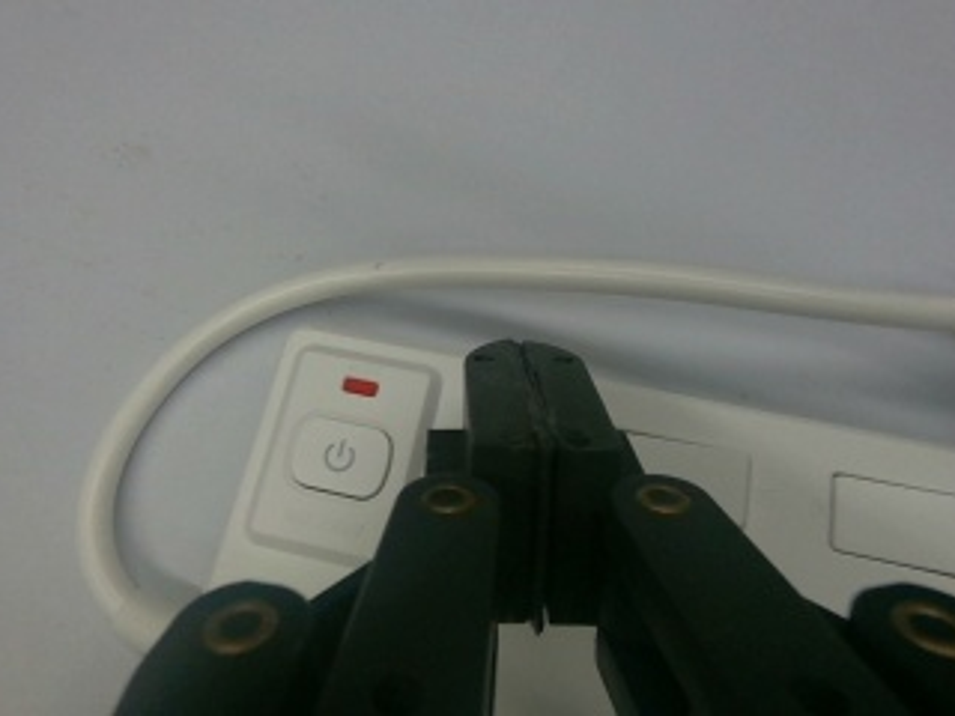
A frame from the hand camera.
With the gripper opened to 3cm, will the power button at column 341, row 454 fit between the fingers? Answer: Yes.
The power button at column 341, row 454 to the white power strip at column 905, row 505, how far? Answer: 10.1cm.
What's the depth of the white power strip at column 905, row 505 in this frame? Answer: 11.3cm.
